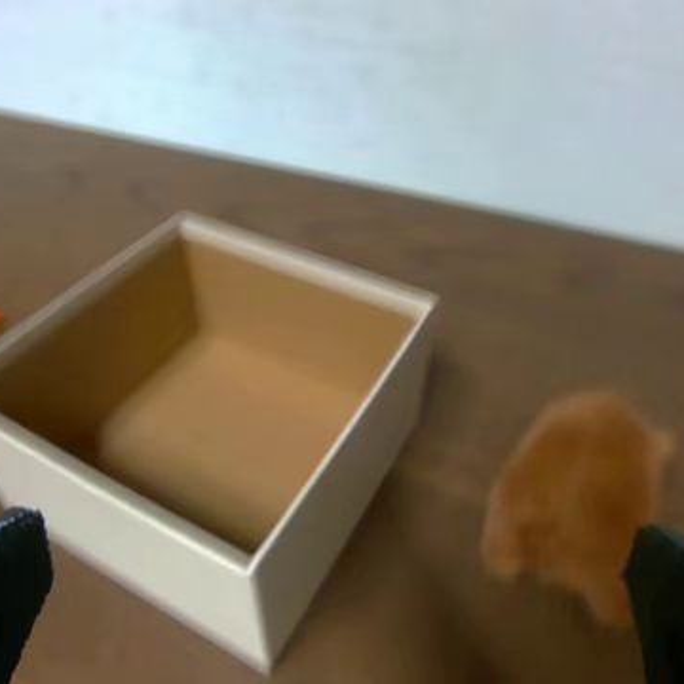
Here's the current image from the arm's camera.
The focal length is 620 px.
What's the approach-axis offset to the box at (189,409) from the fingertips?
about 11.3in
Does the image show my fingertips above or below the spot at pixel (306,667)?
above
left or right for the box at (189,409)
left
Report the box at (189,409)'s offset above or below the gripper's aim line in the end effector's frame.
down: 5.7in
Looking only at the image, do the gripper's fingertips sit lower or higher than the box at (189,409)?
lower
